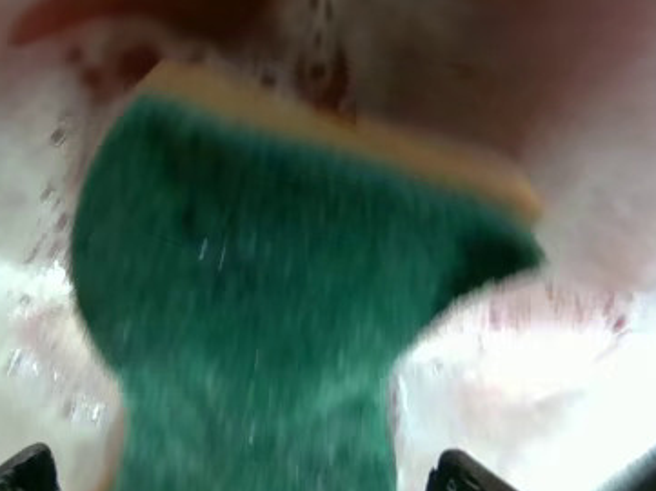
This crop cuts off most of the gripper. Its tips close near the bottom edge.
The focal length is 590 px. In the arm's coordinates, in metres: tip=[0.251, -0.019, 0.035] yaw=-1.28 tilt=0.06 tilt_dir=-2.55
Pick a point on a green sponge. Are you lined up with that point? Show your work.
Green sponge: at (258, 322)
Where the gripper would land: (235, 374)
Offset right in the image ~ 0.005 m
Offset up in the image ~ 0.012 m
Image right, in the arm's axes = (cos(yaw), sin(yaw)) = (cos(-1.28), sin(-1.28)) = (0.287, -0.958)
Image up, in the arm's axes = (-sin(yaw), cos(yaw)) = (0.958, 0.287)
Move = offset right * image right + offset up * image up = 0.005 * (0.287, -0.958) + 0.012 * (0.958, 0.287) = (0.013, -0.001) m
Target = tip + move = (0.251, -0.019) + (0.013, -0.001) = (0.264, -0.020) m
Length of the move = sqrt(0.013**2 + (-0.001)**2) = 0.013 m
Lined up (within 0.02 m)? 0.013 < 0.02, so yes
